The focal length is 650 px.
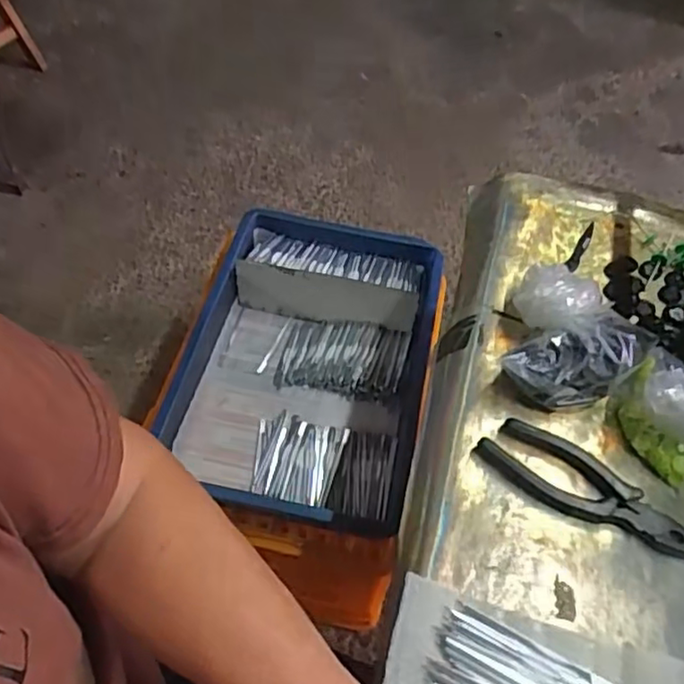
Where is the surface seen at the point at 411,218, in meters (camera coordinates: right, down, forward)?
(0.153, -0.272, 1.430)

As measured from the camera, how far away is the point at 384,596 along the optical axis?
0.713 m

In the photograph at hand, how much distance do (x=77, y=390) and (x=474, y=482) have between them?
0.296 metres

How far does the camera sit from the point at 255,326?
90.2cm

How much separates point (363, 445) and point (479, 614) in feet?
1.132

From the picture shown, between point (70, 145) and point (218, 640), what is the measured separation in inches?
59.72

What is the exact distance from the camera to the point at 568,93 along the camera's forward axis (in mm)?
1692

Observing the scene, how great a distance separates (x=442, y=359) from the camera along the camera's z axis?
0.578 m

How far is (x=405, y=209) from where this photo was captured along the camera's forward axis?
146.6cm

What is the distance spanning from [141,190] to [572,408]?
1191mm

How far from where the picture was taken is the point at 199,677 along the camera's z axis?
11.92 inches

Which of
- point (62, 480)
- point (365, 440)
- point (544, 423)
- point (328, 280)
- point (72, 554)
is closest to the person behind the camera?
point (62, 480)

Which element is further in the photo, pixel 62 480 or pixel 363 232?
pixel 363 232

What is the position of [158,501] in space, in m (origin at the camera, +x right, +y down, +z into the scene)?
(-0.091, 0.079, 0.321)

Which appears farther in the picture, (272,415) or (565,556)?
(272,415)

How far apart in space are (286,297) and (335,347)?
9.8cm

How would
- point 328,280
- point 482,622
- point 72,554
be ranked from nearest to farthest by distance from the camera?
point 72,554 < point 482,622 < point 328,280

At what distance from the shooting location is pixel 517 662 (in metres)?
0.406

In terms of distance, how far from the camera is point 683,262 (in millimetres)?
619

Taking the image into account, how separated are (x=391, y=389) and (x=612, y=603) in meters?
0.410

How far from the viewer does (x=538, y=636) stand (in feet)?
1.387

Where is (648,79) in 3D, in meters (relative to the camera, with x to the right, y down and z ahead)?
(0.821, -0.703, 1.735)
